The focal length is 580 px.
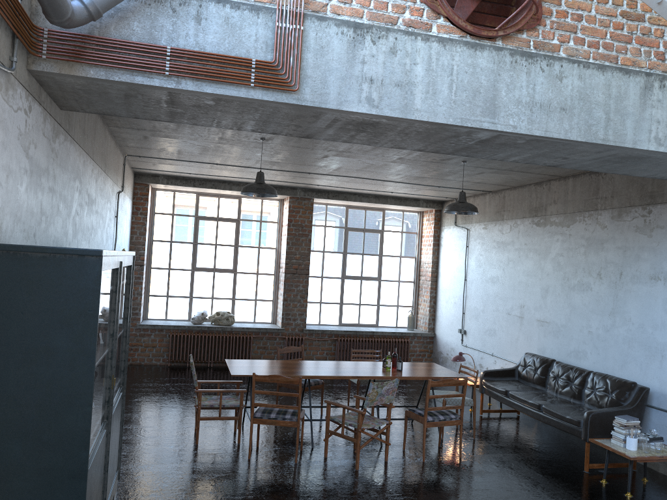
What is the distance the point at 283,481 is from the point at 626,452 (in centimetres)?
370

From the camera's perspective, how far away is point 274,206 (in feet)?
43.6

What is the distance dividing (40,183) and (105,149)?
11.2 feet

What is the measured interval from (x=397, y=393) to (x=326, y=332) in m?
2.66

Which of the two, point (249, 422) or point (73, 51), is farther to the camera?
point (249, 422)

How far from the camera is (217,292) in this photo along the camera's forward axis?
12956 millimetres

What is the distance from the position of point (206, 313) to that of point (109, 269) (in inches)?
344

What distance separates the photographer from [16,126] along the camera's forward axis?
3.58m

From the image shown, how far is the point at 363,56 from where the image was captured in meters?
4.28

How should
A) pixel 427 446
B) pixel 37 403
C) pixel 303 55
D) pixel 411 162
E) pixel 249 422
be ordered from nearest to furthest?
pixel 37 403 → pixel 303 55 → pixel 427 446 → pixel 249 422 → pixel 411 162

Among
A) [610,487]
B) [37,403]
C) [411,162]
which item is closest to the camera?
[37,403]

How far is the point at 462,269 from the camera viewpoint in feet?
40.2

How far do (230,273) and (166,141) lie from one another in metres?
5.19

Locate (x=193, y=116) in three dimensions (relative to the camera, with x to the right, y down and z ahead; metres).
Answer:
(-1.14, -1.09, 4.70)

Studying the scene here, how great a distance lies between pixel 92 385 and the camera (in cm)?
329

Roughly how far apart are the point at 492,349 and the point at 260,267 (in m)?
5.42

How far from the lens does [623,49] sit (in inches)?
196

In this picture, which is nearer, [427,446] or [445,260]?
[427,446]

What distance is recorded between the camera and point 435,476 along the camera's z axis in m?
6.43

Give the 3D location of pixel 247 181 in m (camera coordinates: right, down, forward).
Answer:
(-1.79, -1.43, 12.00)

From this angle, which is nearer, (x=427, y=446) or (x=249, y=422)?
(x=427, y=446)

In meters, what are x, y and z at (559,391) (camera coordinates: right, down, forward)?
(3.23, 2.02, 8.25)

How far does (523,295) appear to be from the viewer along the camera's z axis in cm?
1004
